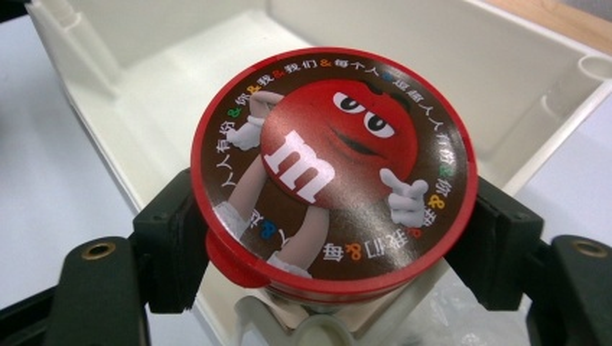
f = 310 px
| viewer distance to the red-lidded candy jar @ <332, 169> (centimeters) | 7.4 |
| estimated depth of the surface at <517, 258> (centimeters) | 7.2 |
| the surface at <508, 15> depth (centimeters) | 16.7 |
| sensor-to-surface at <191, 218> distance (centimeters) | 7.6 |
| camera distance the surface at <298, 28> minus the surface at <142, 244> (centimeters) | 22.7 |
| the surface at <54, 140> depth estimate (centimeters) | 24.4 |
